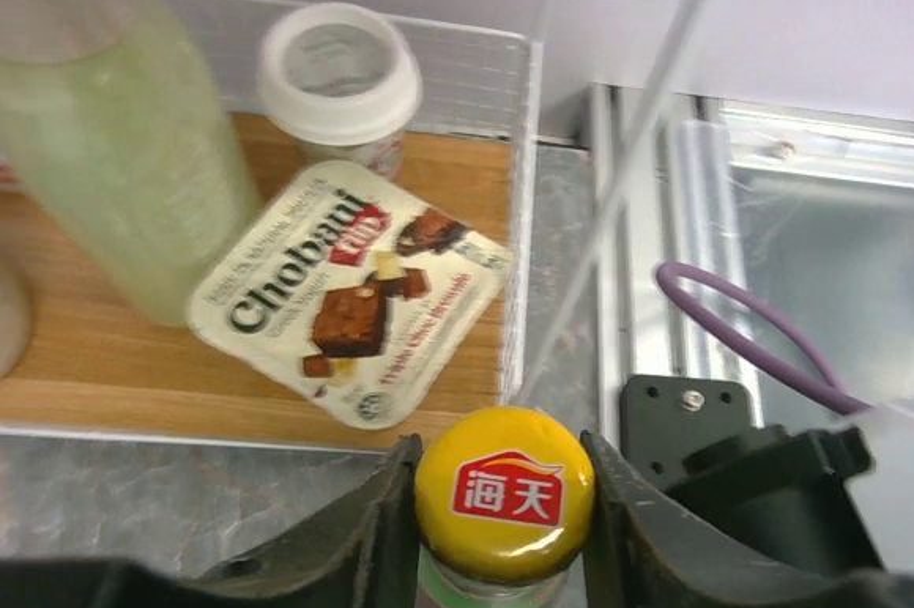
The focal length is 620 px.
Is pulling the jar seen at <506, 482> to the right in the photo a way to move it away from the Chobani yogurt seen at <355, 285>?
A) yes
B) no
A) yes
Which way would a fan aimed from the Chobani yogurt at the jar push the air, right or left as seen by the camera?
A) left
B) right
B) right
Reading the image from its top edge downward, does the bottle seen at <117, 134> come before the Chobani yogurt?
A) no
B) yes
B) yes
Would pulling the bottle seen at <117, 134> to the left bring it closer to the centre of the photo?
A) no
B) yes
A) no
